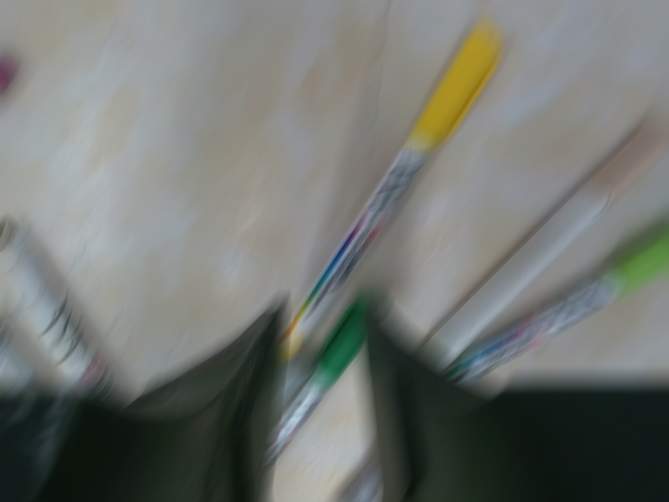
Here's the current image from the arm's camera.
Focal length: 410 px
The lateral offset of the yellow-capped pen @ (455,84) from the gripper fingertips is 4.6 cm right.
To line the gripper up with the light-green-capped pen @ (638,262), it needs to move 12.1 cm right.
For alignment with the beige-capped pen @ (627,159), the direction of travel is right.
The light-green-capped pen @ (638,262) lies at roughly 15.6 cm from the camera.
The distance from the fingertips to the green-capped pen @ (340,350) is 3.2 cm.
